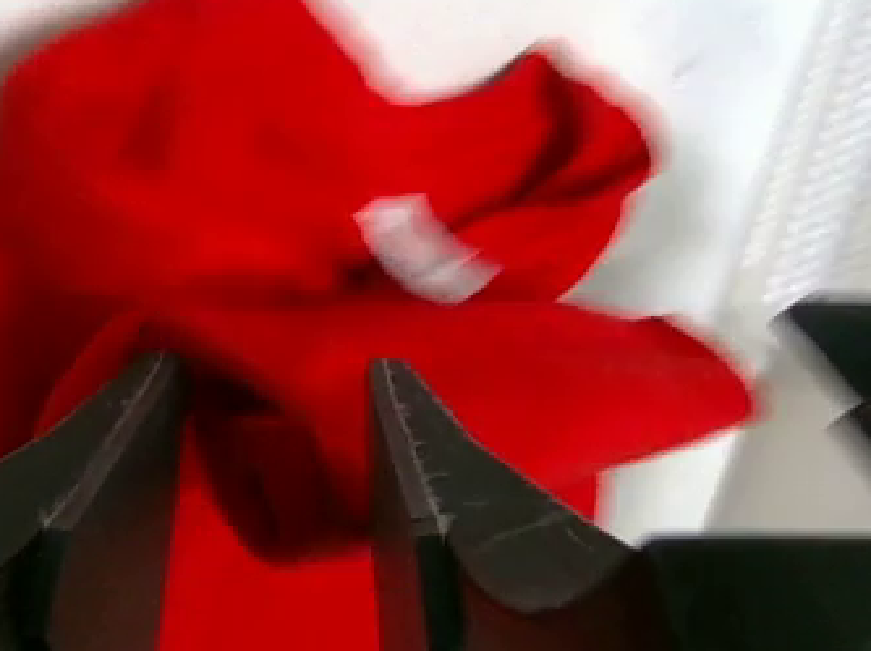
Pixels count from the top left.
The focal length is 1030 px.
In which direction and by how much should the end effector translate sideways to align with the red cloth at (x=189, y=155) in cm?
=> 1.6 centimeters to the left.
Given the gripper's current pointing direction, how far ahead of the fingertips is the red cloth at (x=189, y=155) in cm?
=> 4.9 centimeters.
